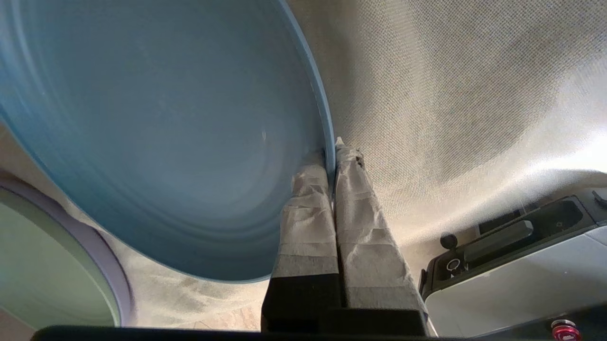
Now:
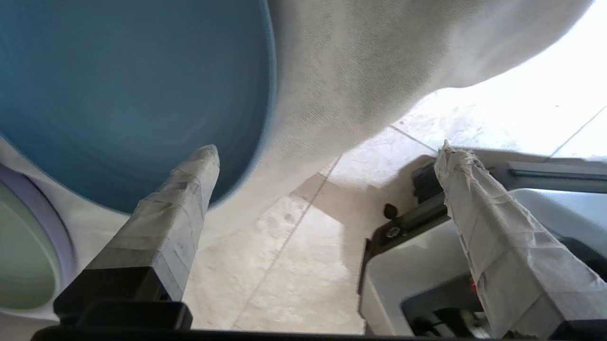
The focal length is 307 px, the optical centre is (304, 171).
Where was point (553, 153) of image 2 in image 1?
out of view
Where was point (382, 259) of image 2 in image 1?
[442, 295]
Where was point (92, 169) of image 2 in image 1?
[147, 222]
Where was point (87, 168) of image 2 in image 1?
[142, 222]
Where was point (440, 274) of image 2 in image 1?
[512, 316]
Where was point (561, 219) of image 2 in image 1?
out of view
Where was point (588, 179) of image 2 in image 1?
out of view
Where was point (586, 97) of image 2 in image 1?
out of view
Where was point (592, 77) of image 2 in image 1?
out of view
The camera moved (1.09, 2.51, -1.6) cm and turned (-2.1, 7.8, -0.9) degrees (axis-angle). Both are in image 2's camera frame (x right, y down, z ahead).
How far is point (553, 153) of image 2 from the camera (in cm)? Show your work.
Same point in image 1: out of view, so can't triangulate
Estimated depth ~ 55.6 cm
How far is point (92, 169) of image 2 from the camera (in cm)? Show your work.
Same point in image 1: (147, 222)
Lens distortion: small
With the camera's turn undone = (147, 222) rotated by (2.1, -7.8, 0.9) degrees = (90, 211)
Parallax in y = 211 - 169 = 42 px
Pixels from centre = 211 - 171 = 40 px
Depth = (focal length * move down - pixels from centre * move ahead) / parallax = (307 * 2.51 - 40 * (-1.6)) / 42 = (770.57 - (-64)) / 42 = 834.57 / 42 = 19.9 cm
